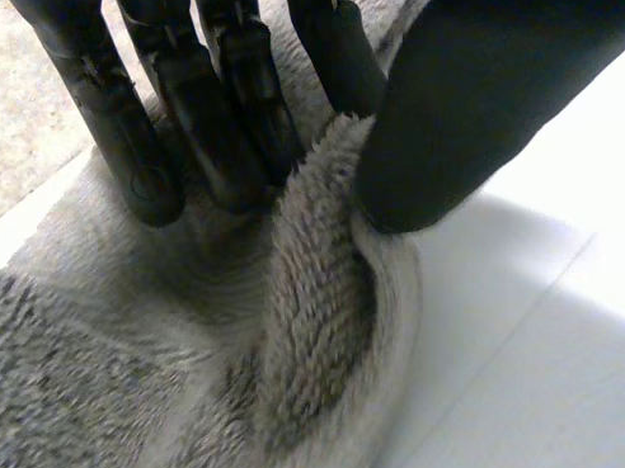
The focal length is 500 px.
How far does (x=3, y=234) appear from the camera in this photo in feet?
1.531

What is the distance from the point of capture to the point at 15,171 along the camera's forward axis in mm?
518

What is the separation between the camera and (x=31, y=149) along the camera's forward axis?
52.0 centimetres

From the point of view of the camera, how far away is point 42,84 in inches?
20.07

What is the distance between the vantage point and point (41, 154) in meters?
0.526
